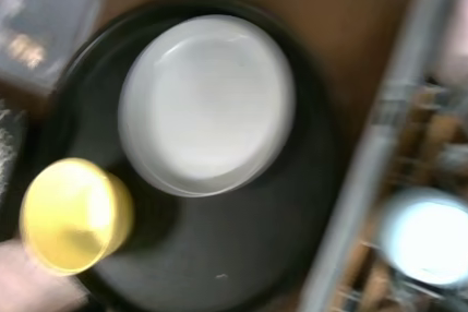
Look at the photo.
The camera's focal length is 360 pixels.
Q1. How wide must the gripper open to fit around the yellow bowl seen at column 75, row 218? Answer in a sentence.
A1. I'd put it at 122 mm.

